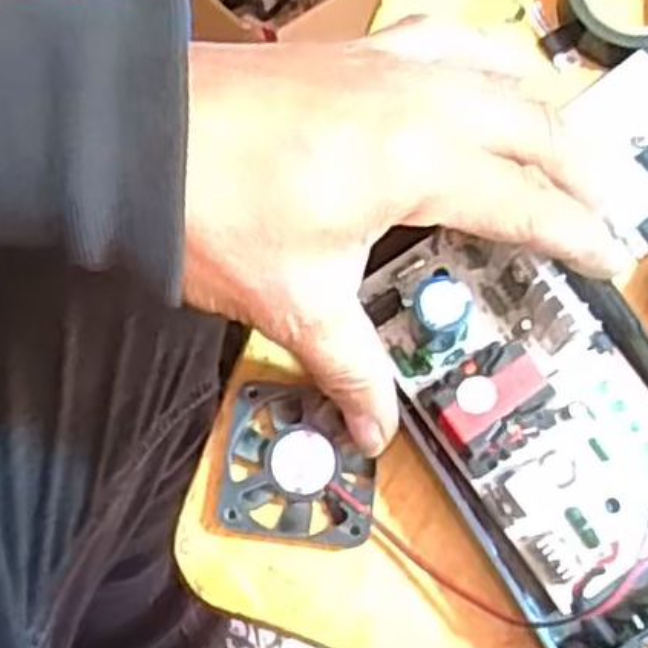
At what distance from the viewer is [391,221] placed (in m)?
0.268

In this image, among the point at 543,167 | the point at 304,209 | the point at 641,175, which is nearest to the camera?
the point at 304,209

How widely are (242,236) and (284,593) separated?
5.16 inches

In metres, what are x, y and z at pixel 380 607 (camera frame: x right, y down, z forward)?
(0.019, 0.093, 0.324)

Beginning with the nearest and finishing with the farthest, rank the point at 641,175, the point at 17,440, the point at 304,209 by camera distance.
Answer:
the point at 304,209 < the point at 641,175 < the point at 17,440

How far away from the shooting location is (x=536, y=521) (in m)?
0.316

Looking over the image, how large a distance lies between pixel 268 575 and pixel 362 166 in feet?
0.475

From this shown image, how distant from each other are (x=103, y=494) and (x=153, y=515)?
0.393 ft

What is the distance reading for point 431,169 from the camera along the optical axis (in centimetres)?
26.6

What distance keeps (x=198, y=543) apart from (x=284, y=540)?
29 millimetres

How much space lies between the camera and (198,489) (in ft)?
1.095

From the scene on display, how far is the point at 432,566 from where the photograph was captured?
1.056 ft

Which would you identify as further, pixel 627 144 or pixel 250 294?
pixel 627 144

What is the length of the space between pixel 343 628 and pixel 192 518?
6.2 centimetres

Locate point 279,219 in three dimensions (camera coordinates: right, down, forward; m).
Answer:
(-0.011, -0.027, 0.259)

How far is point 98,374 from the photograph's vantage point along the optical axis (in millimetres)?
433

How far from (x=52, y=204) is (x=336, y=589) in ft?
0.506

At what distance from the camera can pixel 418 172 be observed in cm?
26.3

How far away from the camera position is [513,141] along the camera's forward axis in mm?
288

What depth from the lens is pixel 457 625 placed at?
1.056 feet

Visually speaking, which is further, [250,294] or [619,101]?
[619,101]

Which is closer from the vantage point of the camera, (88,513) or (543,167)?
(543,167)

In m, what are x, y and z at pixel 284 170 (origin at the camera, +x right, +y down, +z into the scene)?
(-0.010, -0.039, 0.258)
